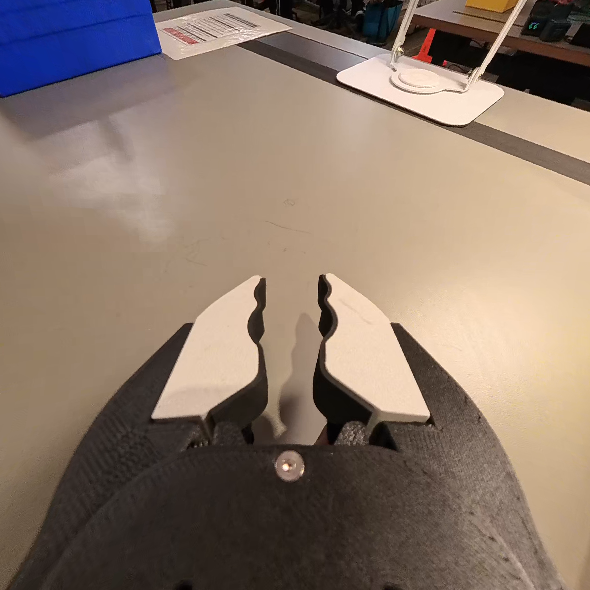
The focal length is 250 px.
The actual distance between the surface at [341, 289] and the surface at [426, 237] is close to 0.166 m.
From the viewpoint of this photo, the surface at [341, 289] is 0.114 m away.
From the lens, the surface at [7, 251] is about 0.221 m away.
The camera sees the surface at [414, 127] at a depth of 0.333 m.
